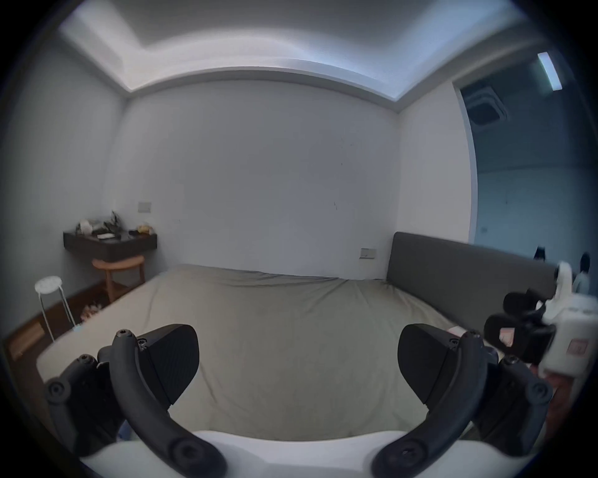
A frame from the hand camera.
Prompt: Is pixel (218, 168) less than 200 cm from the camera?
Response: Yep

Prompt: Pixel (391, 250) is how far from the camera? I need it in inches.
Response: 62.3 in

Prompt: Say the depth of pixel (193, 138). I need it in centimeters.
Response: 127.5 cm

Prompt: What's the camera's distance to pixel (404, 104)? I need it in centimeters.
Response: 128.6 cm

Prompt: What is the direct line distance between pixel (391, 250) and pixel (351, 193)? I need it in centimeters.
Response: 67.8 cm

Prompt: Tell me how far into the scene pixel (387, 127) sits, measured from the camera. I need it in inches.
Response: 57.5 in

